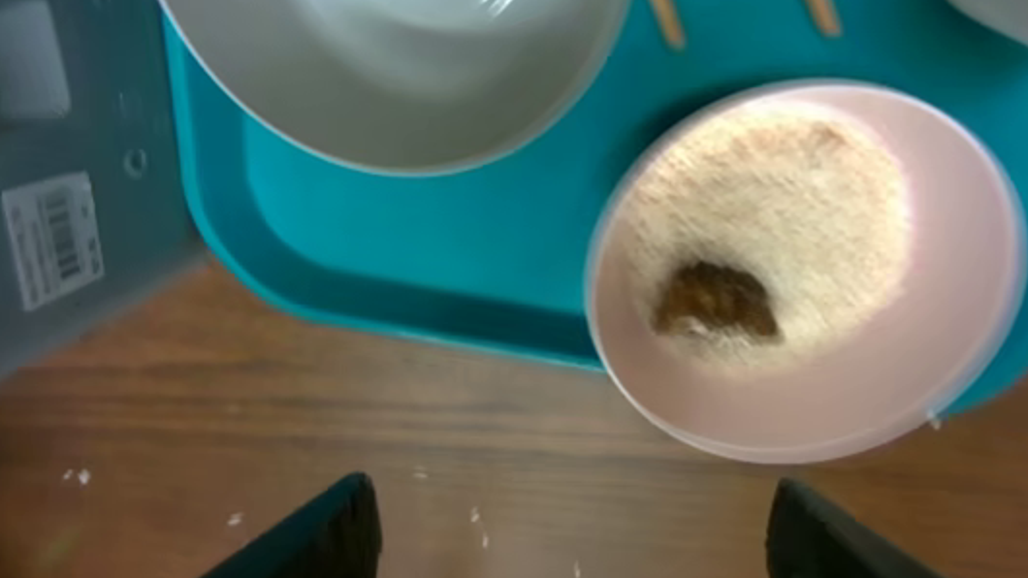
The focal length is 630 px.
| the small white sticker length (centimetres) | 3.0 |
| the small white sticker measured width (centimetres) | 2.1 |
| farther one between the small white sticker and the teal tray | teal tray |
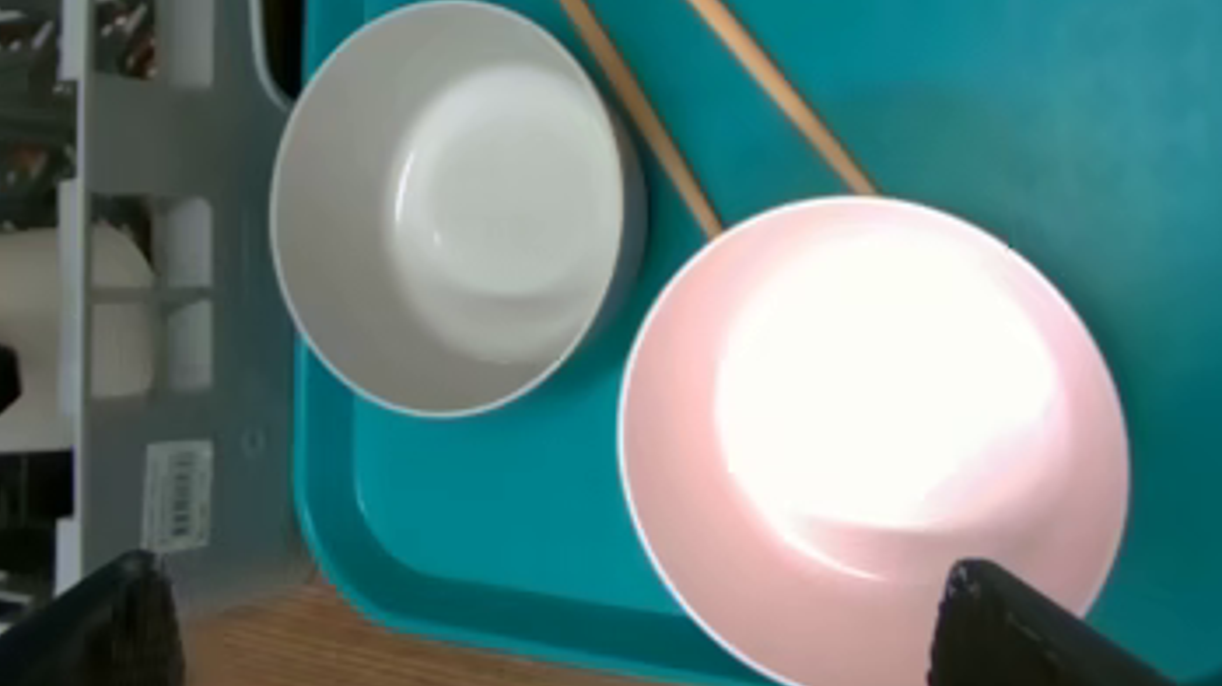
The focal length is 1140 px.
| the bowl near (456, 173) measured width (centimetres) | 11.6 |
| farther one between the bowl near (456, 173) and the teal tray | bowl |
